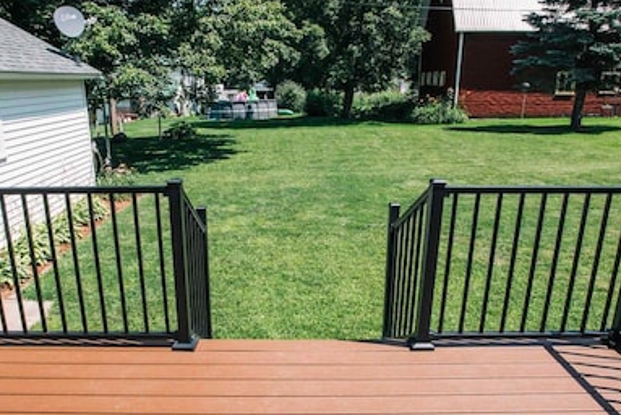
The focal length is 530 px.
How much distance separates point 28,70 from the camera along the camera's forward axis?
798 cm

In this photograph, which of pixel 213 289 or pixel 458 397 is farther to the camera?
pixel 213 289

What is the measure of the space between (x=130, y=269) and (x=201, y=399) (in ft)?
13.1

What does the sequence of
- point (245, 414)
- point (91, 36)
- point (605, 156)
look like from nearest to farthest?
point (245, 414), point (91, 36), point (605, 156)

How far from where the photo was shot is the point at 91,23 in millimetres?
11774

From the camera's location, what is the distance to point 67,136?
10.2 m

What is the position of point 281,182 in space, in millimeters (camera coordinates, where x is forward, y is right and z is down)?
(11253, -645, -507)

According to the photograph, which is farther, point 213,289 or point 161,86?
point 161,86

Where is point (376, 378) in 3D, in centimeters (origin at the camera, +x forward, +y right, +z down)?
(282, 36, 93)

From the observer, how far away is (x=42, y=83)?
917 centimetres

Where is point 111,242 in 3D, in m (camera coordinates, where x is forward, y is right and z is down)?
(7.02, -2.74, 0.48)

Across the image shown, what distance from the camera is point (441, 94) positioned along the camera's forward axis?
24.8 meters

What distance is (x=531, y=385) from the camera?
9.12 ft

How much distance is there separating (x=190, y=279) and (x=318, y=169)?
9.53 metres

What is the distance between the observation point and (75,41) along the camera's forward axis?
11166 millimetres

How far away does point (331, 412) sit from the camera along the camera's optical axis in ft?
8.13

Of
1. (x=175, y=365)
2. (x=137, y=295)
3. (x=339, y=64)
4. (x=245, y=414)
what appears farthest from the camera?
(x=339, y=64)

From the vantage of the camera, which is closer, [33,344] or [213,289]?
[33,344]

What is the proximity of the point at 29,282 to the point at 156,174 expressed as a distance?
670 cm

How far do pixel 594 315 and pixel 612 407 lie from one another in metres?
2.62

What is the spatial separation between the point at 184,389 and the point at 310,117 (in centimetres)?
2657

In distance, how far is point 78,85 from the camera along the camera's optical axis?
10847mm

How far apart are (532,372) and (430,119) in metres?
20.7
